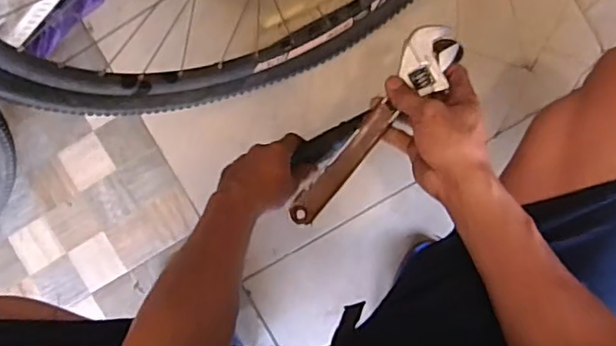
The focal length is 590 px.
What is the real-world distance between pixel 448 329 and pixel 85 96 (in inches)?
17.94

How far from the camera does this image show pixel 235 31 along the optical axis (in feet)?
2.39

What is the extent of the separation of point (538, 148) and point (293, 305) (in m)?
0.44

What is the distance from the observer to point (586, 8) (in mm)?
797

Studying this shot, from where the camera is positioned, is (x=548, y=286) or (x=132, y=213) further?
(x=132, y=213)

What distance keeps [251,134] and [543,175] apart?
41.9 centimetres

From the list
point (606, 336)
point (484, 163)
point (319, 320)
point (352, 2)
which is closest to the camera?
point (606, 336)

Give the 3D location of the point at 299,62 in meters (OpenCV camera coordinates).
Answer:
(-0.012, -0.150, 0.805)

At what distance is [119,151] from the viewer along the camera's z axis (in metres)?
0.85

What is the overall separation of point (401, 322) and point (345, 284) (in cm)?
31.0

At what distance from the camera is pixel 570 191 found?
523mm

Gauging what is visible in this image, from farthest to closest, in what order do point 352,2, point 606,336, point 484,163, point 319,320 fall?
1. point 319,320
2. point 352,2
3. point 484,163
4. point 606,336

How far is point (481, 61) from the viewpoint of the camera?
82.2 centimetres

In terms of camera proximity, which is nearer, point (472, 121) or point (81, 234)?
point (472, 121)

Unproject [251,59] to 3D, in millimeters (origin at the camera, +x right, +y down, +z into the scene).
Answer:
(-74, -149, 774)

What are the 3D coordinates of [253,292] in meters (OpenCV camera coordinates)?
(-0.079, 0.172, 0.851)

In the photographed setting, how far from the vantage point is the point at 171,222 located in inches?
33.23

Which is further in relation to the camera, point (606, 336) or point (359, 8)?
point (359, 8)

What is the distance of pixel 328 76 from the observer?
2.703ft

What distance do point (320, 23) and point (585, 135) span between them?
14.84 inches

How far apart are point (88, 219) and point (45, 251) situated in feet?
0.28

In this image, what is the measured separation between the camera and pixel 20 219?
872 mm

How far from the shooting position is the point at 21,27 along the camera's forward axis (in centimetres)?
67.1
